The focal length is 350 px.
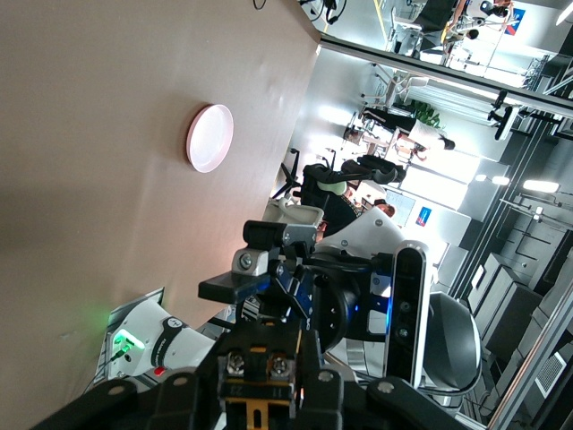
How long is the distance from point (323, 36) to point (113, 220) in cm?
106.2

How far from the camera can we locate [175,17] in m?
0.678

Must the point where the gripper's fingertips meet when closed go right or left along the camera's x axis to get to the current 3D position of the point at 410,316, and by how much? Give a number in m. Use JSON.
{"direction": "right", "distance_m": 0.095}

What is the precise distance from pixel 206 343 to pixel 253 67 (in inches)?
30.58

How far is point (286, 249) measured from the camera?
22.5 centimetres

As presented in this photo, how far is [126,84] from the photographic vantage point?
24.99 inches

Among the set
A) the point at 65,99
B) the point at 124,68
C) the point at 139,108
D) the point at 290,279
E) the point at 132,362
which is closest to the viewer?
the point at 290,279

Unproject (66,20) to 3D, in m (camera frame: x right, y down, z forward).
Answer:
(-0.323, -0.288, 0.499)

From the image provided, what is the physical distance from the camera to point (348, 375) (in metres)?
0.205

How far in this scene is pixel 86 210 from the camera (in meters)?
0.663

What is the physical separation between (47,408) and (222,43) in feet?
3.082

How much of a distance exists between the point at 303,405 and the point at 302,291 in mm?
123

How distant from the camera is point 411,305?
9.48 inches

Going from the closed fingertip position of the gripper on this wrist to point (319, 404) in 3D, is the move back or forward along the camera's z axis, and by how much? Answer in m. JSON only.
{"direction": "back", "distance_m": 0.064}

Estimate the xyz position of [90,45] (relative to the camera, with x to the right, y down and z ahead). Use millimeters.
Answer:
(-314, -275, 545)

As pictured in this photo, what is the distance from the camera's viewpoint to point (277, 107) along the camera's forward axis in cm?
126.6

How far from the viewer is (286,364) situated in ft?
0.439

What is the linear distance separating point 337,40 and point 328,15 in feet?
0.336

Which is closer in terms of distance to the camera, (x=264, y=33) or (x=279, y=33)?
(x=264, y=33)

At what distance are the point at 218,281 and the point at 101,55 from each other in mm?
561

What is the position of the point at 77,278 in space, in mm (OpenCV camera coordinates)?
(-436, 122, 709)

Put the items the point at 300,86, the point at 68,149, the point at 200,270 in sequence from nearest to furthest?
1. the point at 68,149
2. the point at 200,270
3. the point at 300,86

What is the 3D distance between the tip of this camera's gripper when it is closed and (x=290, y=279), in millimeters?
57

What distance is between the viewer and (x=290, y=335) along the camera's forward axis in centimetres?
15.2

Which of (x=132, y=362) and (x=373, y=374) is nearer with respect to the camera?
(x=373, y=374)

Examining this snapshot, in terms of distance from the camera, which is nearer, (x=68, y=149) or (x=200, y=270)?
(x=68, y=149)

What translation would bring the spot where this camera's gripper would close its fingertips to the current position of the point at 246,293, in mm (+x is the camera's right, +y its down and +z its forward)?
(-12, -24, 15)
